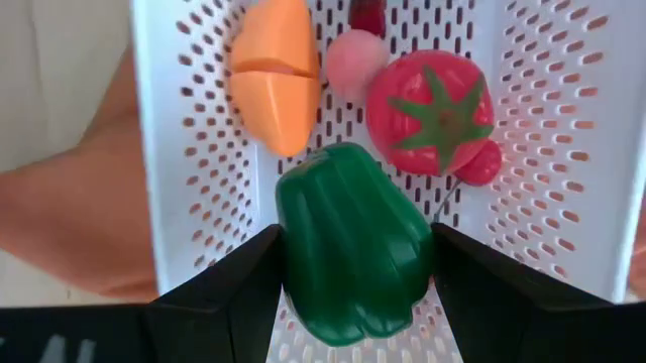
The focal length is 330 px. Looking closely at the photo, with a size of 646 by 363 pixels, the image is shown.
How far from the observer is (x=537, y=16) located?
136 mm

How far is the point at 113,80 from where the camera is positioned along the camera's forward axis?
0.562 feet

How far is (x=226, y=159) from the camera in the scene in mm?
151

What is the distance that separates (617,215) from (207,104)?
0.149 metres

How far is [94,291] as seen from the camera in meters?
0.170

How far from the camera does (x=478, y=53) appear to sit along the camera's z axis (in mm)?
170

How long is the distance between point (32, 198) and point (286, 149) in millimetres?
135

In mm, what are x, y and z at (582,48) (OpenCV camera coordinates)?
(88, -46, 112)

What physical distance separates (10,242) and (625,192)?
0.852 ft

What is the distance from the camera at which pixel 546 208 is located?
0.132m

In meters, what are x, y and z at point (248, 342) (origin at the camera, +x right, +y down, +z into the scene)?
(-0.018, 0.035, 0.071)

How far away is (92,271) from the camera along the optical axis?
0.170 meters

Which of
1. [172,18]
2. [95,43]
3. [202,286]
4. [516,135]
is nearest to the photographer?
[202,286]

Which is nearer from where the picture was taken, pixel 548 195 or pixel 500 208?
pixel 548 195

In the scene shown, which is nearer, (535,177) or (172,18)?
(172,18)

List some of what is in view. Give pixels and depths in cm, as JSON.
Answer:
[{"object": "green pepper", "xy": [351, 242], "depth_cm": 8.3}]

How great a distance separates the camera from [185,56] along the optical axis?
118 millimetres

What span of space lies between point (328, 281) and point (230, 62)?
0.112 meters
